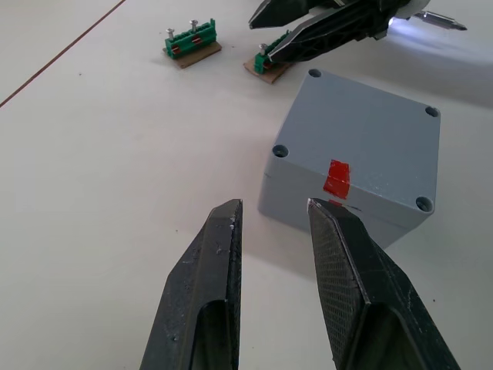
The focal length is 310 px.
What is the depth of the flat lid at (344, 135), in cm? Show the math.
Physical span ≈ 7.5 cm
Opposite edges: (287, 116), (437, 166)
Apparent span = sqrt((437 - 287)^2 + (166 - 116)^2) = 158 px
Depth = focal length * physical span / apparent span = 310 * 7.5 / 158 = 14.7 cm
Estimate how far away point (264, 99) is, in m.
0.237
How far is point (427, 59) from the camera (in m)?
0.281
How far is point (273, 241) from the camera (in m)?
0.175
